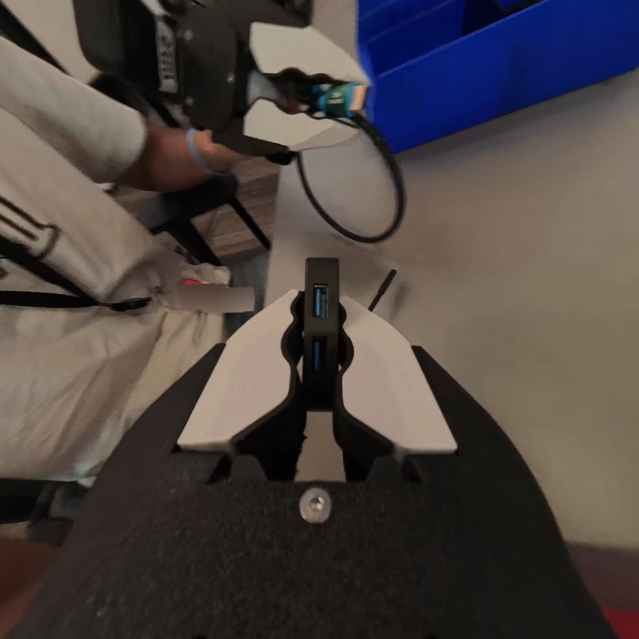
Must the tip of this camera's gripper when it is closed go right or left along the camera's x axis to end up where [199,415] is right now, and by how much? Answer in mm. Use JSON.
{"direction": "left", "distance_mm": 30}

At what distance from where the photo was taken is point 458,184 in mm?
315

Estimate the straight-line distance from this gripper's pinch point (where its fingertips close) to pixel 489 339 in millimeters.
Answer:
187

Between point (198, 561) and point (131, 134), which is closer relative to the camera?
point (198, 561)

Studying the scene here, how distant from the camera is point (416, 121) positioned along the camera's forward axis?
12.70 inches

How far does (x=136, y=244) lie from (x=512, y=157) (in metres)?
0.487

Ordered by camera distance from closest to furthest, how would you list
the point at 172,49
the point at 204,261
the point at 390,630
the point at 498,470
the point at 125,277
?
the point at 390,630, the point at 498,470, the point at 172,49, the point at 125,277, the point at 204,261

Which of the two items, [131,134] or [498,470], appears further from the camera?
[131,134]

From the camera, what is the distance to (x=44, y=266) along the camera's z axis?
0.280 metres

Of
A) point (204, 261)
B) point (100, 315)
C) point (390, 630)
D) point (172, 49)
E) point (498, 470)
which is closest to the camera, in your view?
point (390, 630)

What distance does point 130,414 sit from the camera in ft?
1.142

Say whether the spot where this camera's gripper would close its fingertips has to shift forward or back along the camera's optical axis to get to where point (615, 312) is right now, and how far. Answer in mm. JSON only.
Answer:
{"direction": "forward", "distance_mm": 76}

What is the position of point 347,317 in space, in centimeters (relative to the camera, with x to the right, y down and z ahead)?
(1.1, -0.1, 10.8)

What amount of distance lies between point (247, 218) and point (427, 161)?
0.611 meters

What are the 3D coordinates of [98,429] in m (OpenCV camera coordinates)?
(-0.270, 0.134, 0.327)

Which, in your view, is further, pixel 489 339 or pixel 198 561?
pixel 489 339

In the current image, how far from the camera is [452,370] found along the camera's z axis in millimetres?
245

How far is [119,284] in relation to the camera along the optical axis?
35.8 centimetres

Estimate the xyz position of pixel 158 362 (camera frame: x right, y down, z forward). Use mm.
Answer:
(-226, 60, 376)

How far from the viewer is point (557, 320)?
23.1 cm

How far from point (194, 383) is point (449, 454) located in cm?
6.9

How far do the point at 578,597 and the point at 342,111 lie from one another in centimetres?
24.4

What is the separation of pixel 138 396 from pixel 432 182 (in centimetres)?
46.6

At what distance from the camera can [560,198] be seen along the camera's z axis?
0.268 metres

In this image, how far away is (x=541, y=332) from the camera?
0.760ft

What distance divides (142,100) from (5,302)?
241.3 cm

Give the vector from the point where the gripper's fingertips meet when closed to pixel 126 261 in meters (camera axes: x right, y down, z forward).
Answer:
(-0.258, -0.067, 0.218)
